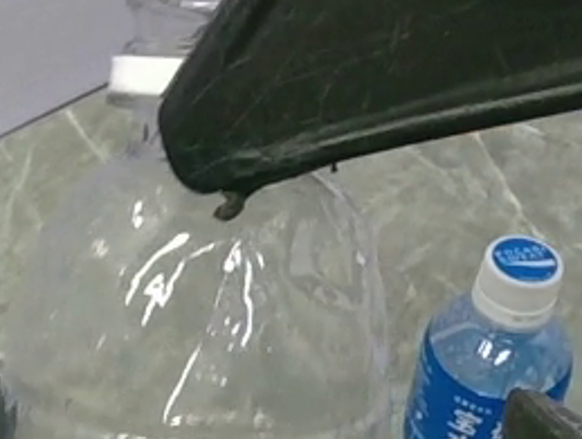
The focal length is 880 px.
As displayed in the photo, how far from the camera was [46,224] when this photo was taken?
0.65 m

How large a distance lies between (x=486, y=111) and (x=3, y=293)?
532 millimetres

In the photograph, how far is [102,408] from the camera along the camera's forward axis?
124mm

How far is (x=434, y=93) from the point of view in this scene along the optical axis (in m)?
0.12

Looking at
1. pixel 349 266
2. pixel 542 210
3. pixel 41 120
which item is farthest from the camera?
pixel 41 120

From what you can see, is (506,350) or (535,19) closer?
(535,19)

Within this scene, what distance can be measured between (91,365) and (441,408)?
0.25 meters

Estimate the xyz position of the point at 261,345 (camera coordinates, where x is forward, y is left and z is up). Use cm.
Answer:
(12.5, 0.4, -1.8)

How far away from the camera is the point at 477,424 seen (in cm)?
34.6

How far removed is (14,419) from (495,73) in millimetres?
86

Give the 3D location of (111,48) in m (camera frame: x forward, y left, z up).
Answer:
(0.795, 0.159, 0.150)

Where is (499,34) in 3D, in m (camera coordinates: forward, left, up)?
(0.114, -0.027, 0.023)

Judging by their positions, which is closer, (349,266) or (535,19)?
(535,19)

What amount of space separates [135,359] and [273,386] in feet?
0.07

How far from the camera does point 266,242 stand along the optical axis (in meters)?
0.13

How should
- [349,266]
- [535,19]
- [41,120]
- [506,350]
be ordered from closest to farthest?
1. [535,19]
2. [349,266]
3. [506,350]
4. [41,120]

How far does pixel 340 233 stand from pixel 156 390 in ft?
0.12

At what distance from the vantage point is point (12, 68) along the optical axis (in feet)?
2.38

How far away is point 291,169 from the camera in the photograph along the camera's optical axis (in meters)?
0.12

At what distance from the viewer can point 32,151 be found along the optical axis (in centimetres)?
71.9

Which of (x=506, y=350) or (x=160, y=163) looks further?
(x=506, y=350)

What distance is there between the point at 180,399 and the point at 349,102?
4.7 cm

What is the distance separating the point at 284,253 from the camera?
0.13 m
